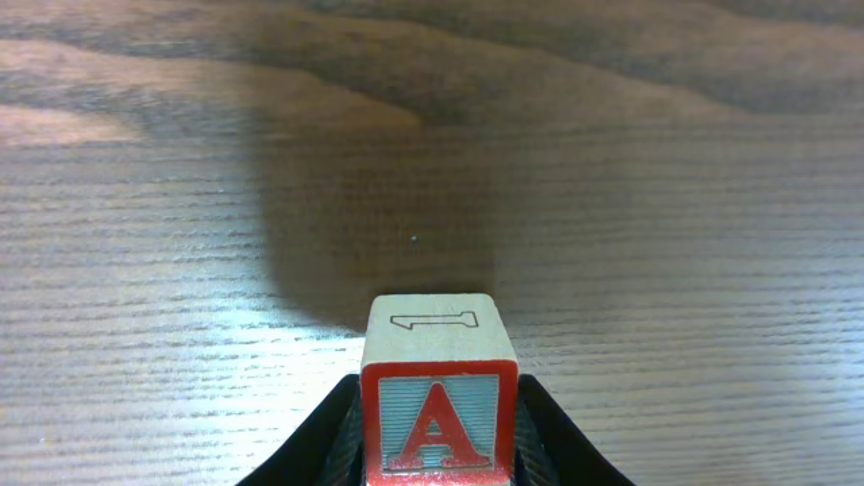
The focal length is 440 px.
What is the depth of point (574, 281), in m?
0.114
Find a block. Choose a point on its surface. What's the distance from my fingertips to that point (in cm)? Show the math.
Where the fingertips would meet: pixel (430, 399), depth ~ 9.5 cm
Block: pixel (439, 369), depth ~ 7.5 cm
Forward = object depth - fingertip depth = 7.5 - 9.5 = -2.0 cm
Right of the fingertips ~ 0.2 cm
Down from the fingertips ~ -1.2 cm
Distance = sqrt(forward**2 + right**2 + down**2) = sqrt((-2.0)**2 + 0.2**2 + (-1.2)**2) = 2.3 cm
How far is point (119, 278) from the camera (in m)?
0.103
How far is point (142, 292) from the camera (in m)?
0.104
